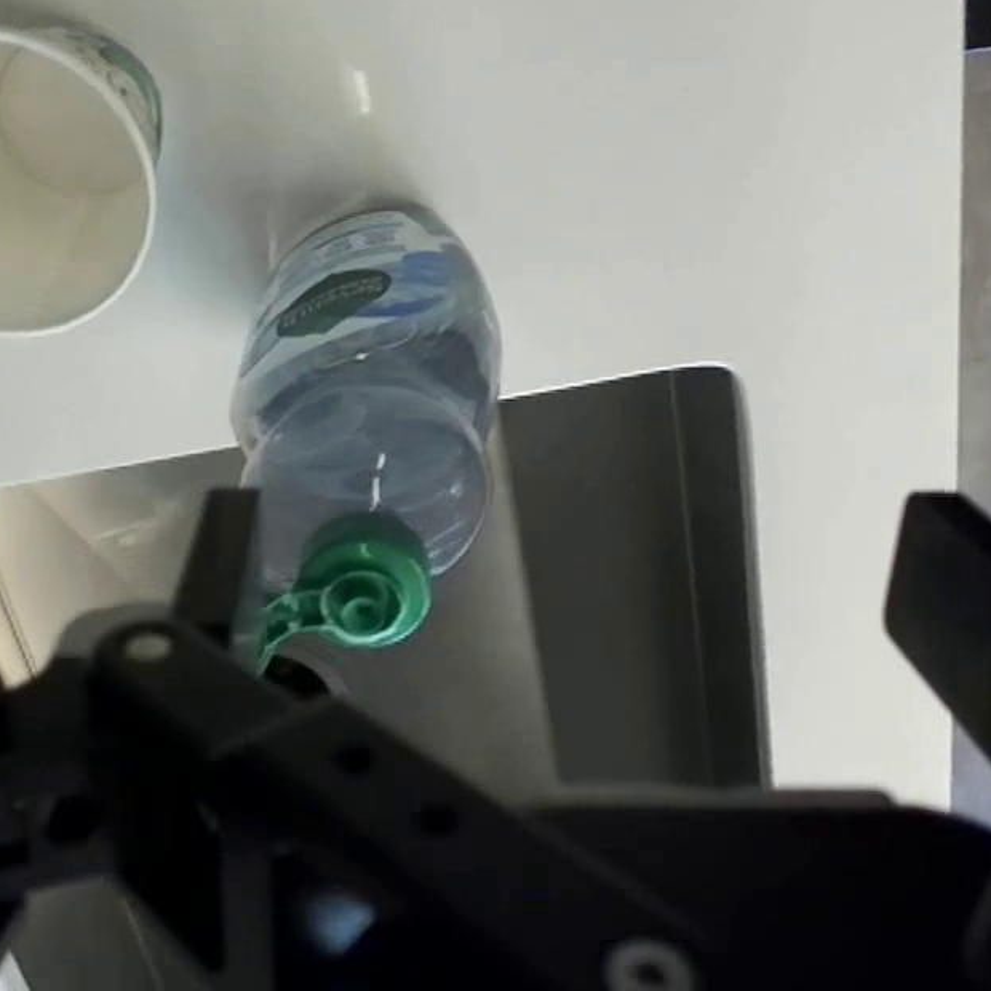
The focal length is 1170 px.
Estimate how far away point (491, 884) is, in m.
0.076
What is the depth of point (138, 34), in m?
0.417
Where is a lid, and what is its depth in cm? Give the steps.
Location: (354, 601)
Endpoints: (326, 525), (349, 646)
Size in the image = √((349 - 326)² + (646 - 525)²) = 123 px
Real size ≈ 2.7 cm
Depth = focal length × real size / size in the image = 1170 × 2.7 / 123 = 25.7 cm
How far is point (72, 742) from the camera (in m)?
0.111
